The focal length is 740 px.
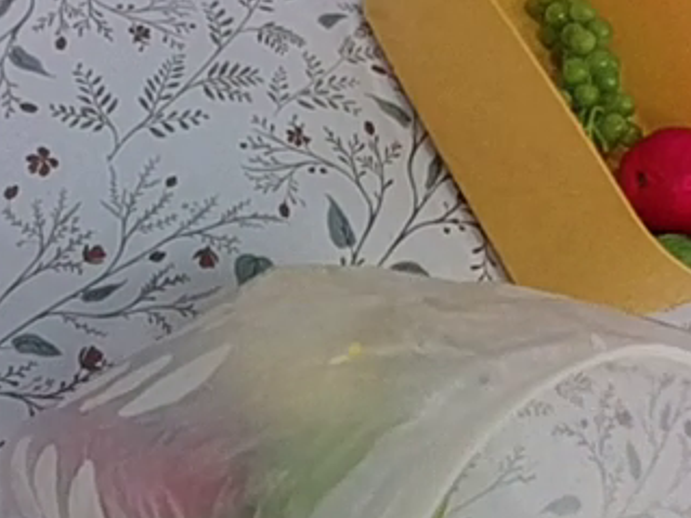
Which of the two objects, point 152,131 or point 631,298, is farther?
point 152,131

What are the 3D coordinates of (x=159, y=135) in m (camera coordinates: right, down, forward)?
(-0.099, -0.068, 0.386)

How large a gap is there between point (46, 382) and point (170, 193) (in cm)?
11.7

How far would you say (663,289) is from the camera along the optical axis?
332mm

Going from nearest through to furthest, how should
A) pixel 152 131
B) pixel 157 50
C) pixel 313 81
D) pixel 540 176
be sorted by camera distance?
pixel 540 176
pixel 152 131
pixel 157 50
pixel 313 81

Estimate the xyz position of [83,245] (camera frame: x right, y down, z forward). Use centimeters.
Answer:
(-12.7, -0.8, 34.4)

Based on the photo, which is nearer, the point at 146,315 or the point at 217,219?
the point at 146,315

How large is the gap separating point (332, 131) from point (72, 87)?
15.0 cm

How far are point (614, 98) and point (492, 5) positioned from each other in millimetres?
174

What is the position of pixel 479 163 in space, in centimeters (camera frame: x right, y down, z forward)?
(7.4, -5.3, 40.1)

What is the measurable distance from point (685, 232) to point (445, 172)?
164mm

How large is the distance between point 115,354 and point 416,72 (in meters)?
0.24

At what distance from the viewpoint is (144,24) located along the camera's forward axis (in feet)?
1.37

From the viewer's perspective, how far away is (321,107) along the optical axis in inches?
17.03

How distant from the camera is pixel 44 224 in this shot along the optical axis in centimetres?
34.1

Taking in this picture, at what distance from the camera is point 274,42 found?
0.45 meters

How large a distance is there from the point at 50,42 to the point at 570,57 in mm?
343

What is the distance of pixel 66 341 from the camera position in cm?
31.9

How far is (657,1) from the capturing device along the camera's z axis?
0.48 metres

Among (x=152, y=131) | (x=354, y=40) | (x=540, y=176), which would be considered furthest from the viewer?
(x=354, y=40)

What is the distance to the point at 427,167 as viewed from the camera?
0.44 meters

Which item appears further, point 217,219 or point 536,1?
point 536,1

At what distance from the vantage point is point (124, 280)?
1.125 feet
